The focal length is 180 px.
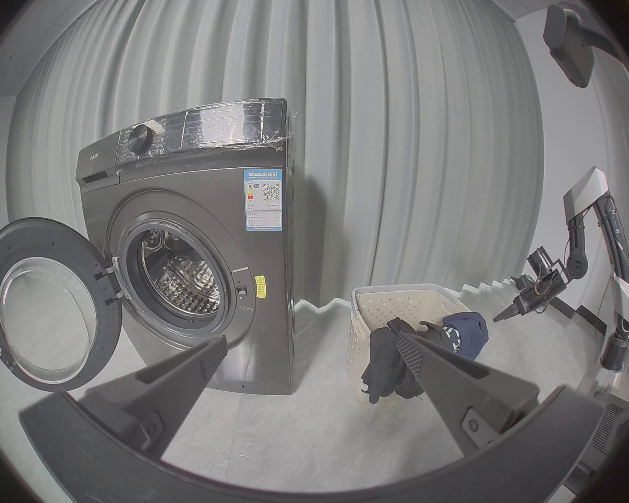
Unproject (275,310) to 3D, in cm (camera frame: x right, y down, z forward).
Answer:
(-8.7, 13.5, 39.9)

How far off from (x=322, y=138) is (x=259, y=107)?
57.7 cm

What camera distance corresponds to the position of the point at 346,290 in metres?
1.090

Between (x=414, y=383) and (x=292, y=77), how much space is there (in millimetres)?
1229

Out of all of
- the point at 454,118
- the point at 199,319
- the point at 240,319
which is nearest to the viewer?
the point at 240,319

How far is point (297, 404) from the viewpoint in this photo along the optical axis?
20.80 inches

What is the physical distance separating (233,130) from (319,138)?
61.1 centimetres

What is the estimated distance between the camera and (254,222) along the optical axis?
1.063 ft

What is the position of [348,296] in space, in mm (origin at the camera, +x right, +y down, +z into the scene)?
(205, 272, 1095)

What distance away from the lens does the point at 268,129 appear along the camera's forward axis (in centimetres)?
26.2

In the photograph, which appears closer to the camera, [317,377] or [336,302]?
[317,377]

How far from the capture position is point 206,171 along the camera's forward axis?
28.1cm

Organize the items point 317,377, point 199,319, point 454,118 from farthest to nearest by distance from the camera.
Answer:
point 454,118
point 317,377
point 199,319

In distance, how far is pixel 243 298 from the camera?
38.8cm

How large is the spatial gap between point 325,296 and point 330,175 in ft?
2.123

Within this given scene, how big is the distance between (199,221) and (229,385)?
0.565 metres

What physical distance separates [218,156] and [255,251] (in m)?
0.188

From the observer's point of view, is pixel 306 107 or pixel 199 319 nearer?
pixel 199 319

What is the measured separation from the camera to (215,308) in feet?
1.738

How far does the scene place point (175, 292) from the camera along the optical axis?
1.767 ft

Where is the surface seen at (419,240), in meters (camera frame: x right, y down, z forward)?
(0.617, -0.062, 0.988)

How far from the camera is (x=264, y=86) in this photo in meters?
0.652

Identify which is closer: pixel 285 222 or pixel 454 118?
pixel 285 222
